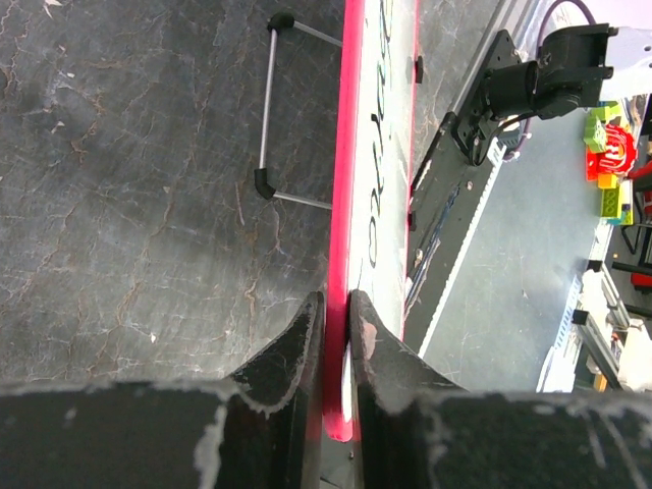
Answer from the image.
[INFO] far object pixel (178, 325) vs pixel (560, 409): pixel (178, 325)
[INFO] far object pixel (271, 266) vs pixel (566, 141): pixel (566, 141)
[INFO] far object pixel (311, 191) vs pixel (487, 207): pixel (487, 207)
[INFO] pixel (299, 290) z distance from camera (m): 0.397
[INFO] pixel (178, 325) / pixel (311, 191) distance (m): 0.162
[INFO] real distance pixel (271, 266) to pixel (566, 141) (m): 0.645
